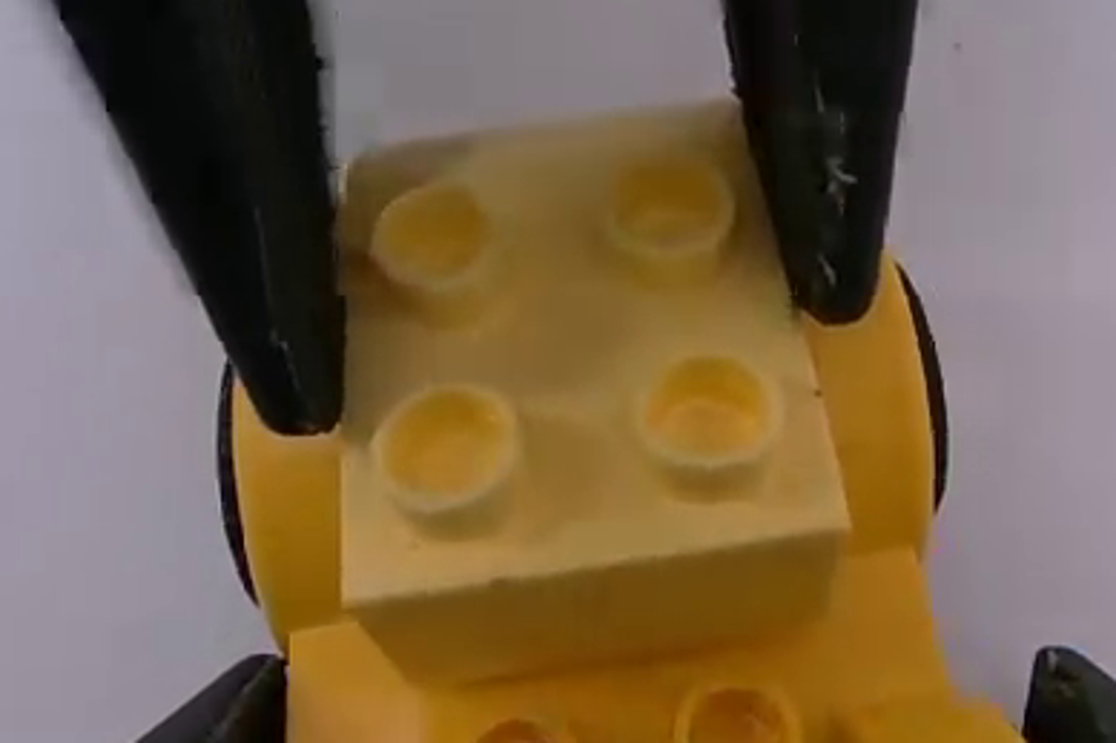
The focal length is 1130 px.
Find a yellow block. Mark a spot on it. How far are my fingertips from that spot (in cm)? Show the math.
Where the fingertips would meet: pixel (668, 721), depth ≈ 9.5 cm
Yellow block: pixel (595, 474), depth ≈ 7.5 cm
Ahead = object depth - fingertip depth = 7.5 - 9.5 = -2.0 cm
Right of the fingertips ≈ -0.5 cm
Down from the fingertips ≈ -2.4 cm
Total distance = √(ahead² + right² + down²) = √((-2.0)² + (-0.5)² + (-2.4)²) = 3.2 cm
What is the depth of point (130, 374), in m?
0.127
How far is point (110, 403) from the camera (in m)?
0.124
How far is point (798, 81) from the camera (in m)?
0.072
